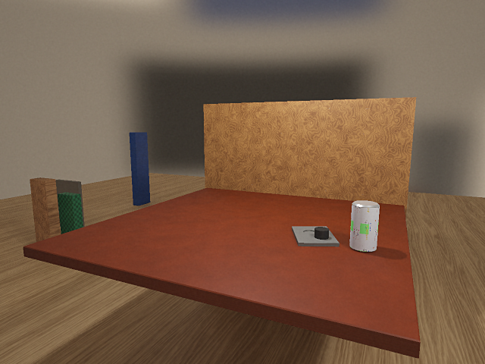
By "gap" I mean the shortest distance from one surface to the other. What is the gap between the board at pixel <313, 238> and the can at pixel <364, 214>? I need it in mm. Around 26 mm.
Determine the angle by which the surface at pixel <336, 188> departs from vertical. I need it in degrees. Around 0°.
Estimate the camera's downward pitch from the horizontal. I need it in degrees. Around 9°.
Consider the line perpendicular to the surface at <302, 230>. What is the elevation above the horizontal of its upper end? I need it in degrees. Around 88°.
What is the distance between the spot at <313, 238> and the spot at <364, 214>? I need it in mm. Around 160 mm.
